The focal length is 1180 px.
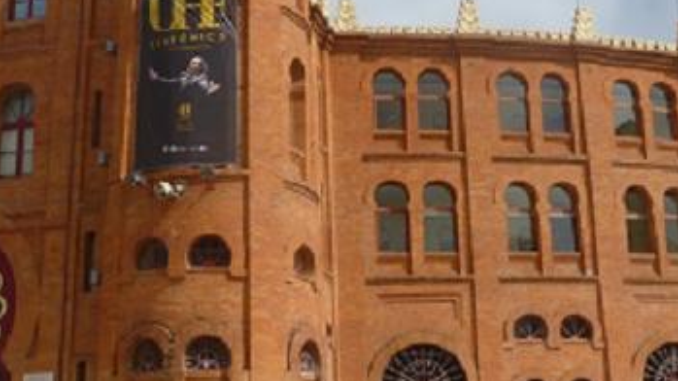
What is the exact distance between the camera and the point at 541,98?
40.4 m

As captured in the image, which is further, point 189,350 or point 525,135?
point 525,135

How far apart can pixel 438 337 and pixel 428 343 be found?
372mm

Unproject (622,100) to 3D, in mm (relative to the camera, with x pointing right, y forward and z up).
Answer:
(10061, 41461, 3204)

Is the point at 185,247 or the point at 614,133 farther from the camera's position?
the point at 614,133

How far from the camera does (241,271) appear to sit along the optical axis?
29.9 metres

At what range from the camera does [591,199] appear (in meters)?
39.7

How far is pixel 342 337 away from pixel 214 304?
803cm

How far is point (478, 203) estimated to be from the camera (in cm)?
3864

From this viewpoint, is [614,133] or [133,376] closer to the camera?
[133,376]

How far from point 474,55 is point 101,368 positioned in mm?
17077

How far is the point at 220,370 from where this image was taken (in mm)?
29327

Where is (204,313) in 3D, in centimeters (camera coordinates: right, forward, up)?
(-333, 2953, -305)

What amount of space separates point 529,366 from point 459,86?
949cm

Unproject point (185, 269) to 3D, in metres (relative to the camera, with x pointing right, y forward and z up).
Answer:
(-3.86, 29.87, -1.97)

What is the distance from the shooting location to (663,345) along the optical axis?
39.1 meters

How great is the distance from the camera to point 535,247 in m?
39.1

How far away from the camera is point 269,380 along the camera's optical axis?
29.4 metres

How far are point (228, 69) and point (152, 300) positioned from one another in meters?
6.34

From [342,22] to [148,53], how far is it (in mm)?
9710

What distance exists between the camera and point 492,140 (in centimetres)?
3937
